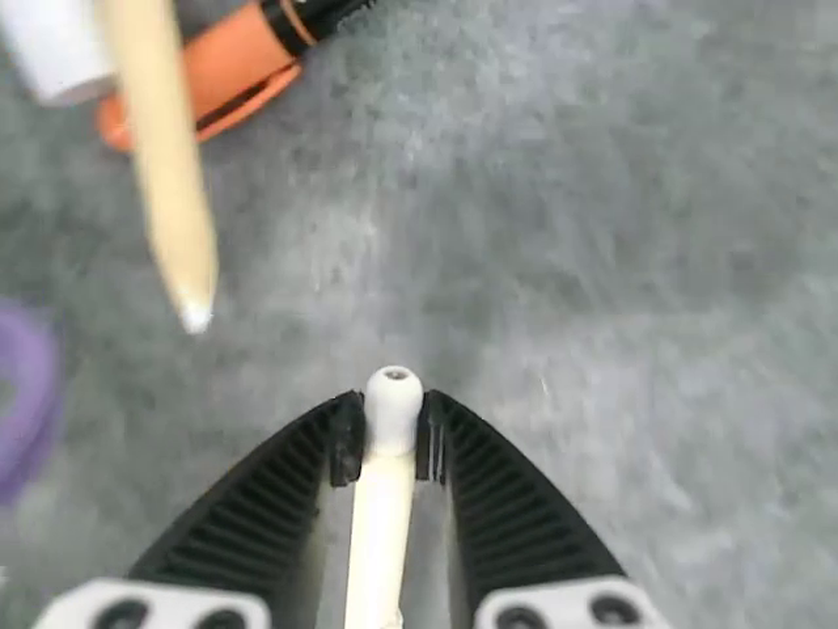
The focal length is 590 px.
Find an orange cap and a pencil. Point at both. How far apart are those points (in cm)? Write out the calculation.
Orange cap: pixel (237, 64), depth: about 11.7 cm
Pencil: pixel (140, 26), depth: about 10.9 cm
Difference across the image: about 1.6 cm
Depth difference = 11.7 - 10.9 = 0.8 cm
Distance = sqrt(difference across the image^2 + depth difference^2) = sqrt(1.6^2 + 0.8^2) = 1.8 cm
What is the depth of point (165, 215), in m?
0.11
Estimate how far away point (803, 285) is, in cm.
13.7
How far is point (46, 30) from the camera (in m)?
0.11
